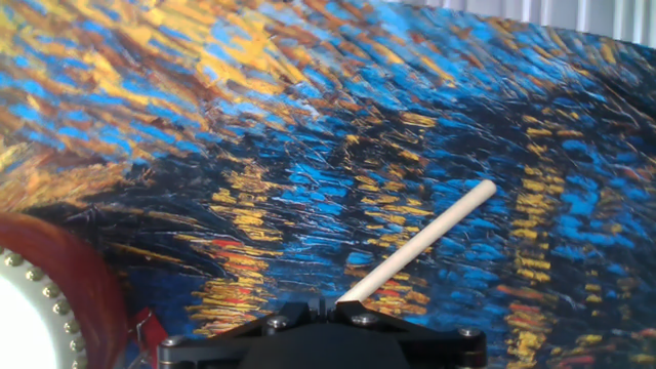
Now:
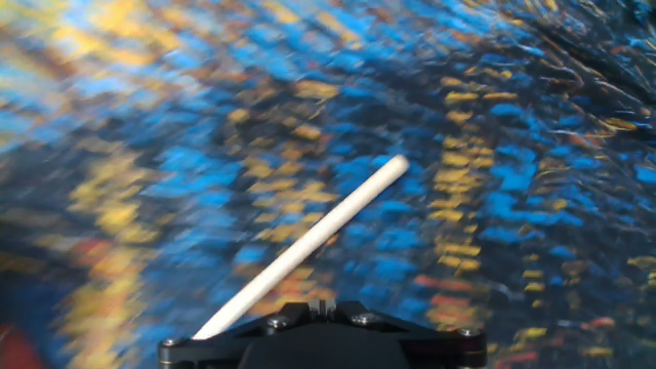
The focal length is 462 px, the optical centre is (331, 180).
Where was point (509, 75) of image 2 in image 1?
[576, 116]
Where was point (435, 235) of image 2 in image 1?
[515, 249]
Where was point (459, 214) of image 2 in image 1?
[535, 233]
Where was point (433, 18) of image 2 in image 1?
[515, 66]
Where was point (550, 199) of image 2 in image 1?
[608, 223]
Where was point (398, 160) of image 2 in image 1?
[487, 183]
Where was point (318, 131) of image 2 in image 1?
[417, 156]
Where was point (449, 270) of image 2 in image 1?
[526, 280]
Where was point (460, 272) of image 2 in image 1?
[535, 282]
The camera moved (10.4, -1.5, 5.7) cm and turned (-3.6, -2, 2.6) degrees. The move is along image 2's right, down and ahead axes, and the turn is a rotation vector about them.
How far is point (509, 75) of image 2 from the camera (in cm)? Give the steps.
In image 1: (576, 116)
Lens distortion: small
Without the rotation = (576, 116) rotated by (3.6, 2, -2.6) degrees = (596, 73)
Shift in x = 596 - 509 = 87 px
Pixels from centre = 596 - 331 = 265 px
Depth = (focal length × move right - pixels from centre × move ahead) / shift = (462 × 10.4 - 265 × 5.7) / 87 = (4804.8 - 1510.5) / 87 = 3294.3 / 87 = 37.9 cm
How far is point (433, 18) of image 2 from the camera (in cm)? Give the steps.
In image 1: (515, 66)
Lens distortion: small
Without the rotation = (515, 66) rotated by (3.6, 2, -2.6) degrees = (531, 24)
Shift in x = 531 - 433 = 98 px
Pixels from centre = 531 - 331 = 200 px
Depth = (focal length × move right - pixels from centre × move ahead) / shift = (462 × 10.4 - 200 × 5.7) / 98 = (4804.8 - 1140) / 98 = 3664.8 / 98 = 37.4 cm
